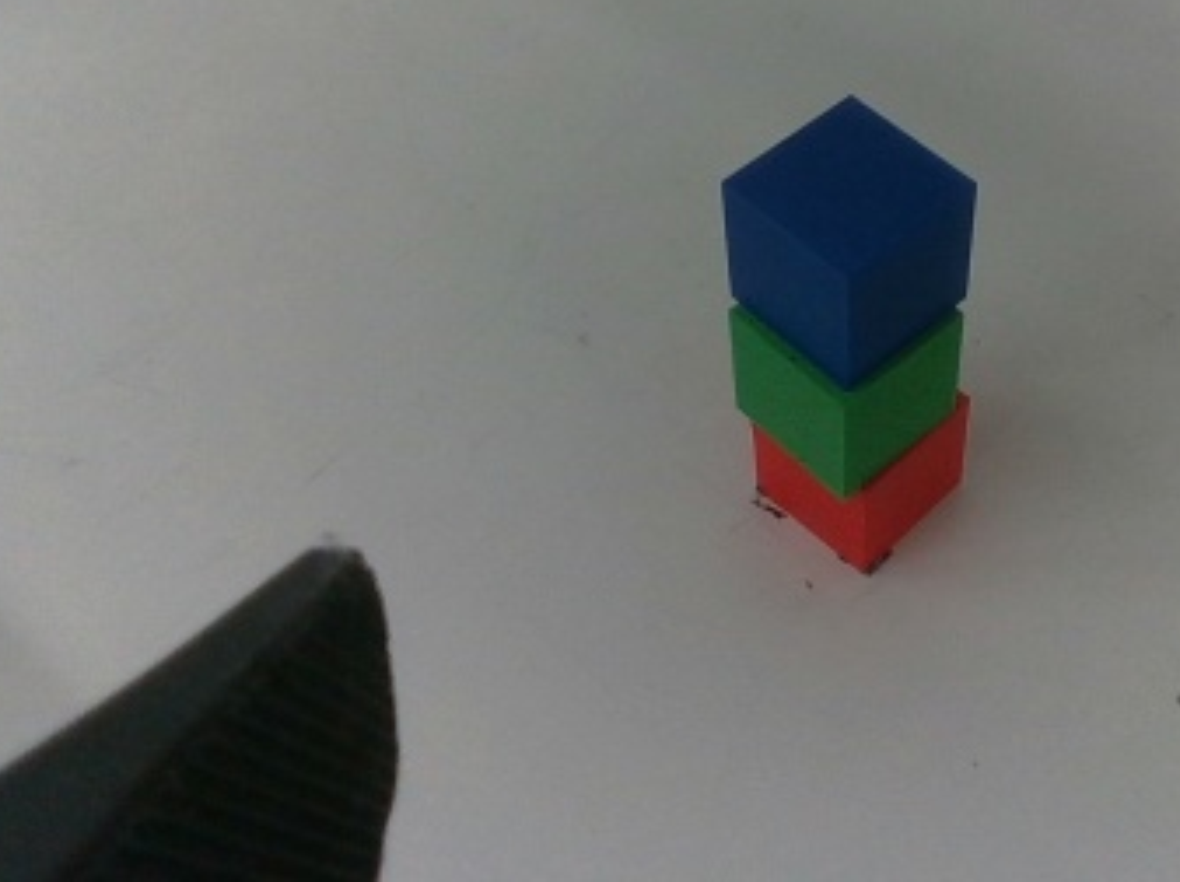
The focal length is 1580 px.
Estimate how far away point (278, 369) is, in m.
0.56
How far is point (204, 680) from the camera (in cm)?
9.5
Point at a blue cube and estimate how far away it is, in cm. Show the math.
Location: (845, 204)
Edge pixels: (757, 159), (943, 314)
Span in pixels = √((943 − 757)² + (314 − 159)²) = 242 px
Actual span ≈ 6.5 cm
Distance = focal length × actual span ÷ span in pixels = 1580 × 6.5 ÷ 242 = 42.4 cm
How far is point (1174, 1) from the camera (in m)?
0.68
